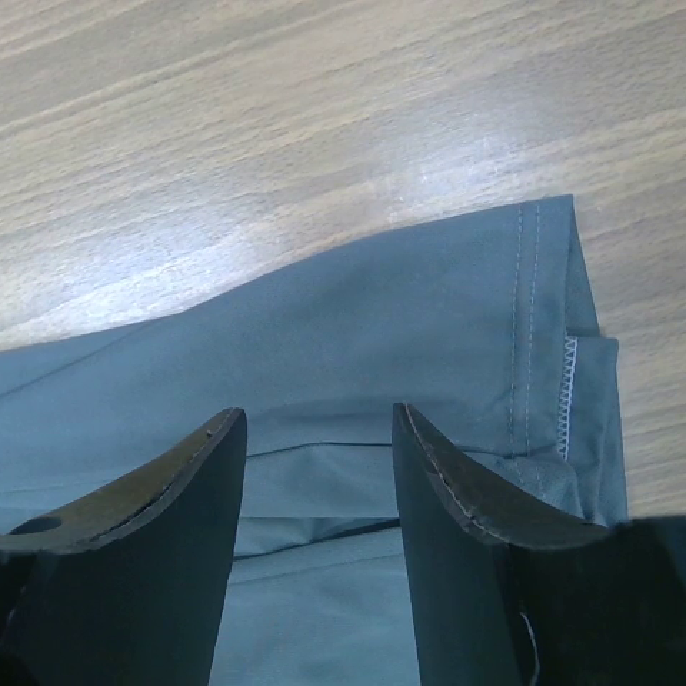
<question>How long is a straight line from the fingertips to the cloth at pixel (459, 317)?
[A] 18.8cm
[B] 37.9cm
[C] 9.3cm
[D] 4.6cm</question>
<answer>C</answer>
